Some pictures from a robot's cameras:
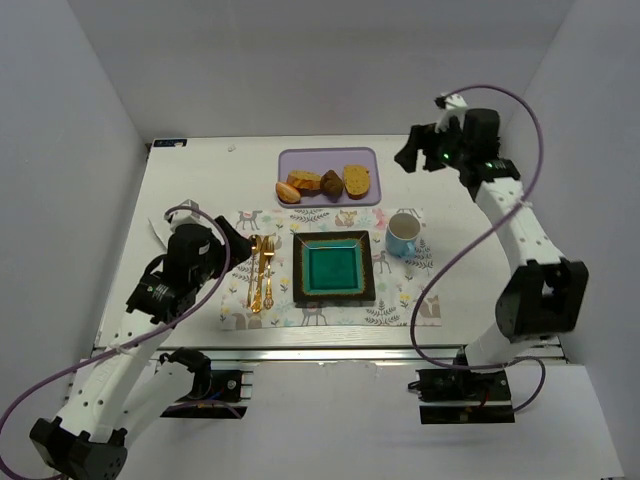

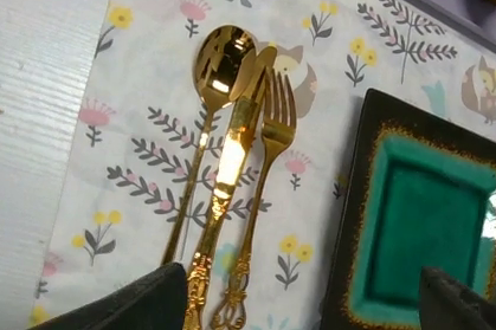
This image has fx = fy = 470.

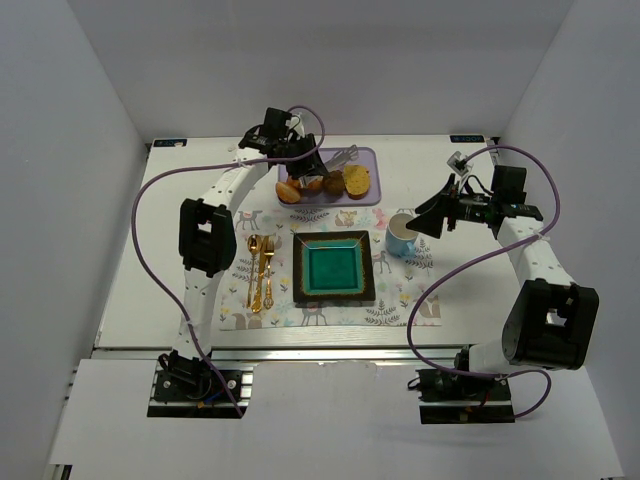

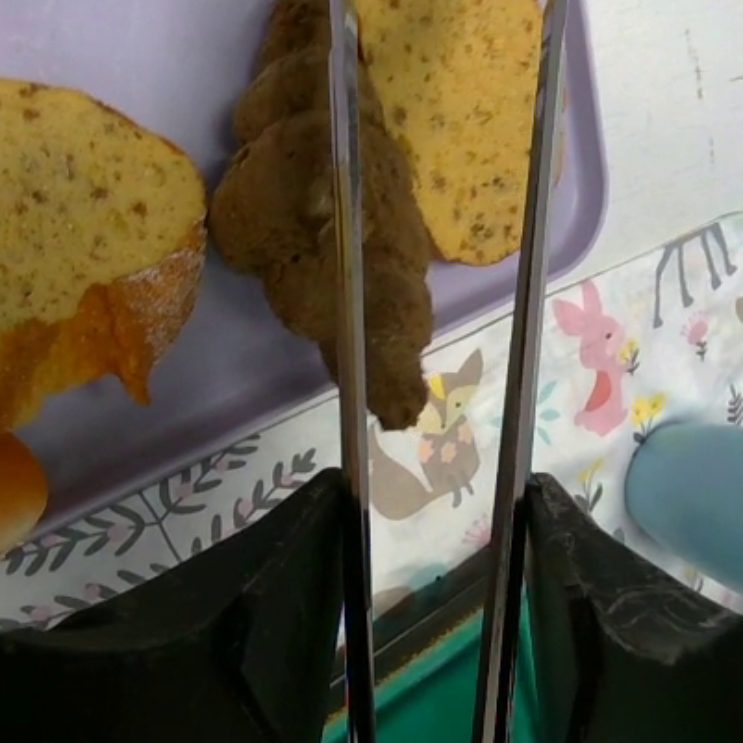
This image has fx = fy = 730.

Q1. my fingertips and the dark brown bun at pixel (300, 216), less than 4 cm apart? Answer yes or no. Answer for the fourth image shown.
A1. no

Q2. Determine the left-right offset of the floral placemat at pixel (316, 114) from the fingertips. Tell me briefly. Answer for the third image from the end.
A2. Approximately 0.3 cm to the right.

